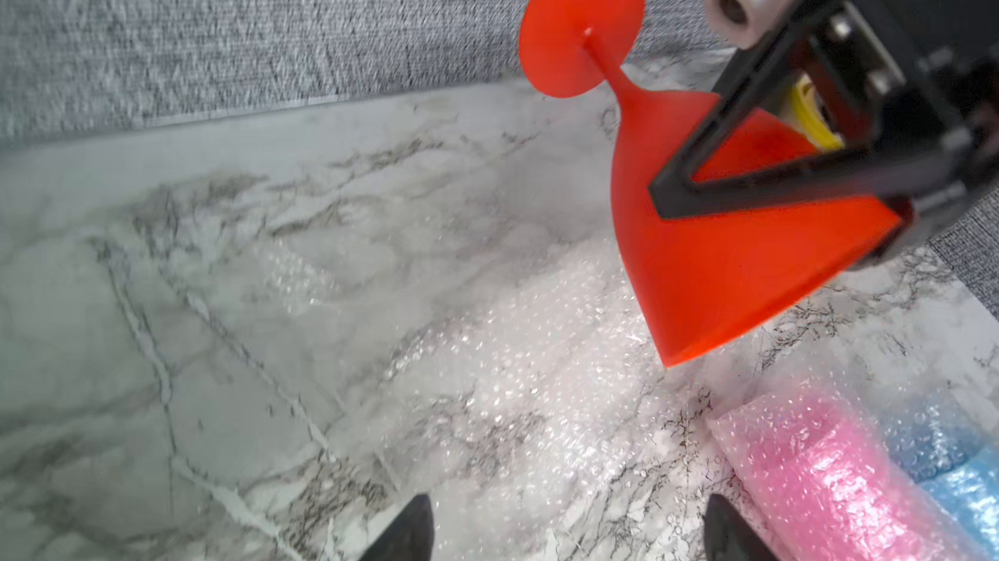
<question>Gripper needs to go left or right to reach the bubble wrap at column 885, row 555?</question>
<answer>Right.</answer>
<question>5.9 in forward along the gripper axis — would that still leave it short of the bubble wrap at column 885, row 555?</question>
<answer>Nope.</answer>
<question>vertical offset of the bubble wrap at column 885, row 555 from the tool axis in the gripper's own frame (inches)?</question>
<answer>5.5 in down.</answer>
